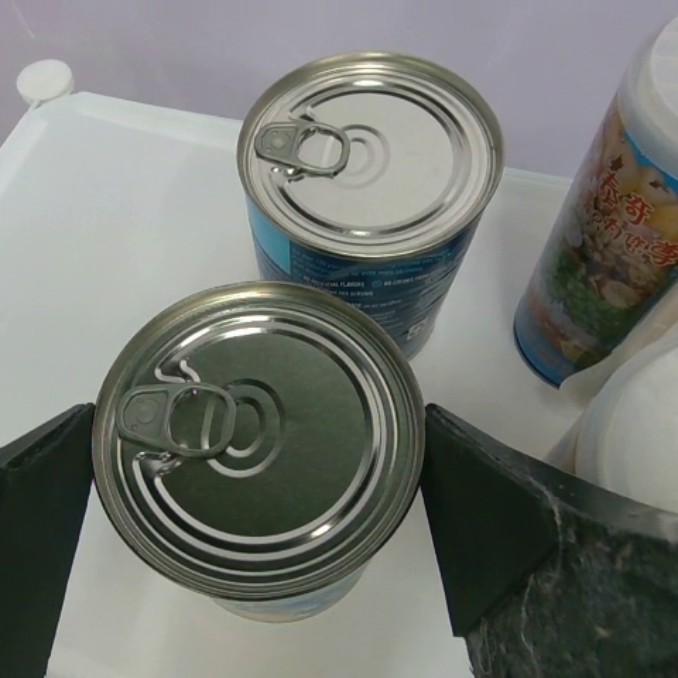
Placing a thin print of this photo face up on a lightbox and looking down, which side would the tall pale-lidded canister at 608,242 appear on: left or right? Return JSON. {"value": "right"}
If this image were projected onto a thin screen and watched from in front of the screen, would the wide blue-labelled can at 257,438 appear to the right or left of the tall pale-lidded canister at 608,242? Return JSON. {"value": "left"}
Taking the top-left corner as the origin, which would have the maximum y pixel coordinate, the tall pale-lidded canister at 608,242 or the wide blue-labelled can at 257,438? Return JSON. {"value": "the wide blue-labelled can"}
